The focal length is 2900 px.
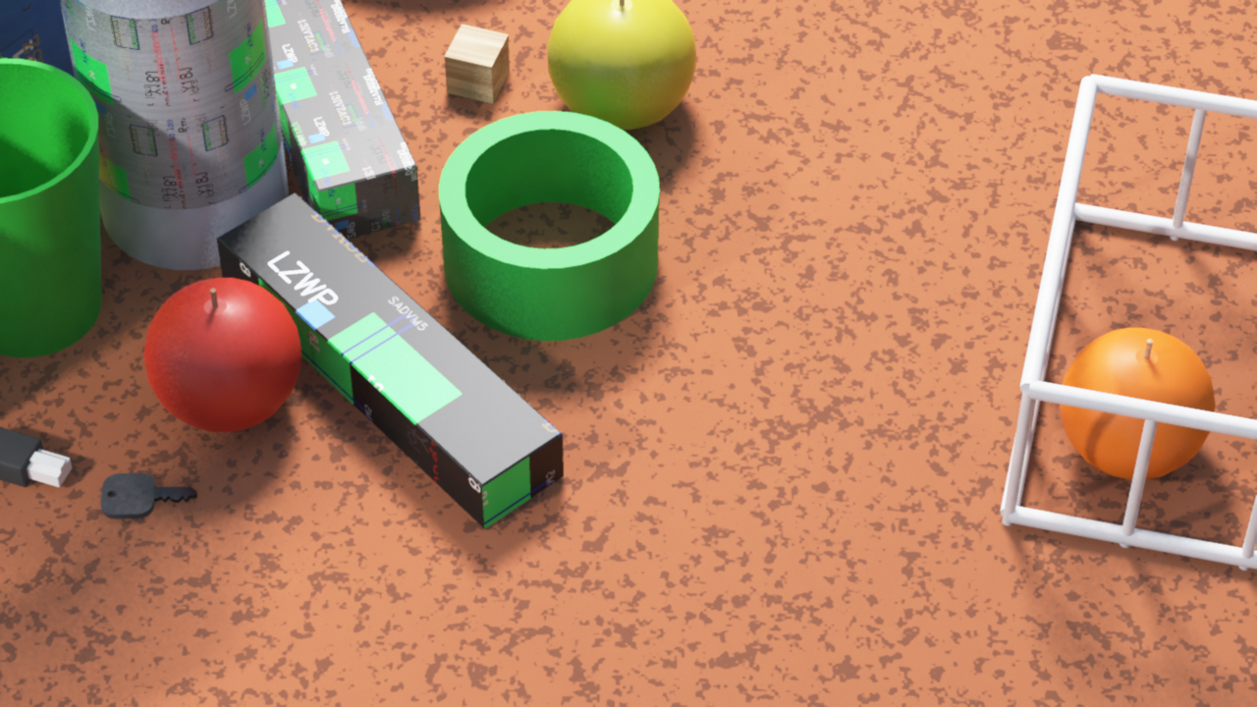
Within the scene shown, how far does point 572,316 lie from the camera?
1.298 metres

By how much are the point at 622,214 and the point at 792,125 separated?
0.359 feet

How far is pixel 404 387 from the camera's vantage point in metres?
1.251

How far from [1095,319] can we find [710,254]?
0.586 feet

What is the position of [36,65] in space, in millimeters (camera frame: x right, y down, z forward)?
(-258, -126, 1264)

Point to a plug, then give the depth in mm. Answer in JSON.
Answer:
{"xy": [29, 461], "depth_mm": 1247}

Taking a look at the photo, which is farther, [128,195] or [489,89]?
[489,89]

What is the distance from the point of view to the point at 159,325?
4.076 ft

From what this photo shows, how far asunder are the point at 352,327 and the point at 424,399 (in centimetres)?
5.3

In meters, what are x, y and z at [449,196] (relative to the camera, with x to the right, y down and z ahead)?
(-0.080, -0.070, 1.301)

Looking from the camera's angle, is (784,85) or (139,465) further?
(784,85)

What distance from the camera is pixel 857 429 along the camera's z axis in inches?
50.19

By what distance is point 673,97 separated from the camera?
4.494 feet

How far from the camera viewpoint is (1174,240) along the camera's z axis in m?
1.351

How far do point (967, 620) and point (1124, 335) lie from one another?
5.54 inches

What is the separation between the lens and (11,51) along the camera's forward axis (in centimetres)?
136.9

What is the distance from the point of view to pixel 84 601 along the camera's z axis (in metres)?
1.212

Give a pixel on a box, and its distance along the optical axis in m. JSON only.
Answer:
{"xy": [398, 362], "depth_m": 1.260}
